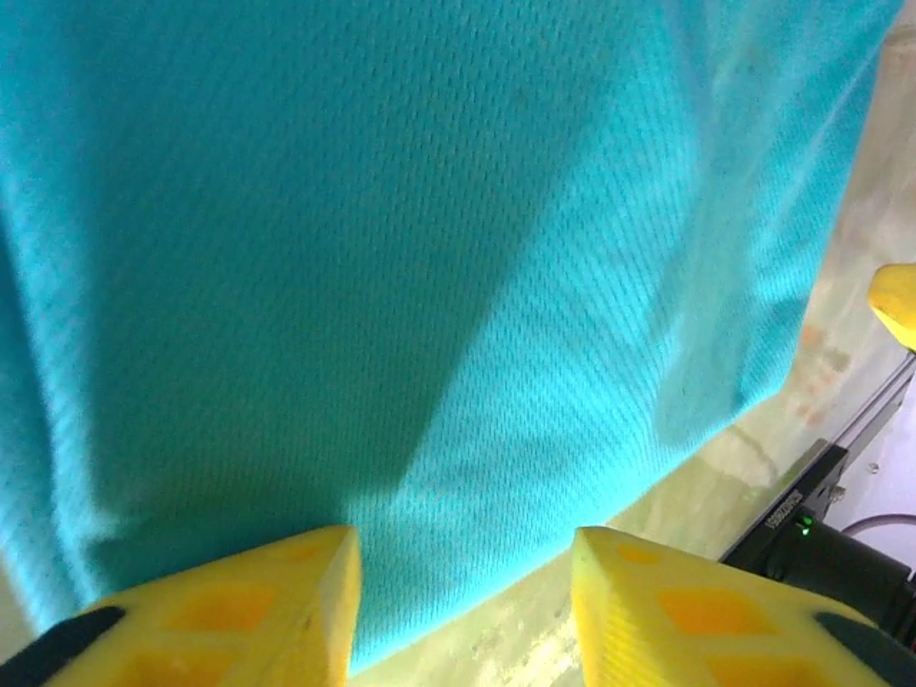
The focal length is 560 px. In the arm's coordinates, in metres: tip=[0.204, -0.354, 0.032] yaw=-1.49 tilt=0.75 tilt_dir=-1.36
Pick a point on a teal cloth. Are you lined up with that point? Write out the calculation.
Teal cloth: pixel (431, 258)
Where the gripper would land, going straight down: (430, 493)
Gap right in the picture ≈ 0.001 m
Gap up in the picture ≈ 0.043 m
Picture right, in the arm's axes = (cos(yaw), sin(yaw)) = (cos(-1.49), sin(-1.49)) = (0.081, -0.997)
Picture up, in the arm's axes = (-sin(yaw), cos(yaw)) = (0.997, 0.081)
Move = gap right × picture right + gap up × picture up = 0.001 × (0.081, -0.997) + 0.043 × (0.997, 0.081) = (0.043, 0.002) m
New position = tip + move = (0.204, -0.354) + (0.043, 0.002) = (0.247, -0.352) m
Distance to move = √(0.043² + 0.002²) = 0.043 m
Lined up (within 0.02 m)? 0.043 ≥ 0.02, so no
